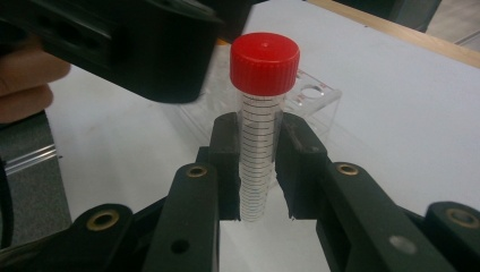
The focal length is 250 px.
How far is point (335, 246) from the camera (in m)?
0.067
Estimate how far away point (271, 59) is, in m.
0.060
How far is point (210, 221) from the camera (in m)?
0.054
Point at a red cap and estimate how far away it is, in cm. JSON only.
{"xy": [265, 52], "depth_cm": 6.3}
